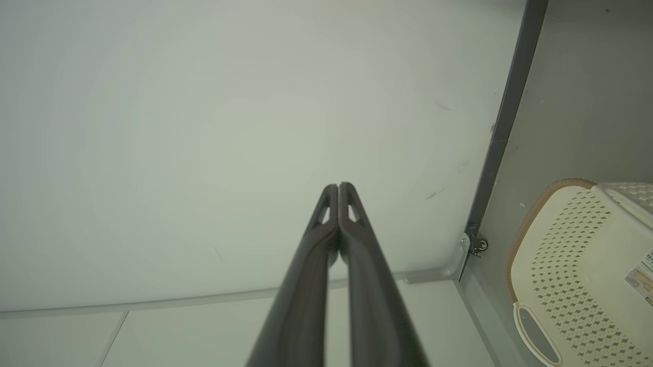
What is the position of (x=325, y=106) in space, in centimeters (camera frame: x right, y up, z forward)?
(-0.5, 20.1, 52.9)

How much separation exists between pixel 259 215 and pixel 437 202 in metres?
0.444

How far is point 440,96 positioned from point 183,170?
0.567 meters

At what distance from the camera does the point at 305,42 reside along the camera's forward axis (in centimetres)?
47.8

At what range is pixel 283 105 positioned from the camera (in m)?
0.518

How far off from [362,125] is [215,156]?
32.1 centimetres

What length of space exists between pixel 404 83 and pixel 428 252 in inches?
17.30

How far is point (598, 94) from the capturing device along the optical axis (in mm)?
379

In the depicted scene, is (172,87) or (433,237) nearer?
(172,87)

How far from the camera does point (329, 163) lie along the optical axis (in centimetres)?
57.7

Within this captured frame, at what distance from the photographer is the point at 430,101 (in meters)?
0.544

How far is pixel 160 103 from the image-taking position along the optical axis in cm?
46.9

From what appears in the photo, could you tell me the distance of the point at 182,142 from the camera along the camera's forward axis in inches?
19.87

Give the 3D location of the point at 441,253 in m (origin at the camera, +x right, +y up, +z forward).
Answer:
(0.317, -0.141, 0.707)

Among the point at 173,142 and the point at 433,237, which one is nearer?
the point at 173,142

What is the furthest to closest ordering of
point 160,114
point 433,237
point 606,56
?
1. point 433,237
2. point 160,114
3. point 606,56

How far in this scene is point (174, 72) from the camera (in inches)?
17.89

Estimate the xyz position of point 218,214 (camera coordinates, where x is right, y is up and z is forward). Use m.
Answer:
(-0.251, -0.026, 0.582)

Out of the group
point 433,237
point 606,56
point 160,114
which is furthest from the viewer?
point 433,237

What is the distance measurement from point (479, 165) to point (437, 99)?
0.659 feet

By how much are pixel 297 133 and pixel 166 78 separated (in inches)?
10.16

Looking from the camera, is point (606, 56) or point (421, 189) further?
point (421, 189)

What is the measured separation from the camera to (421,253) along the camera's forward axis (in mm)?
700
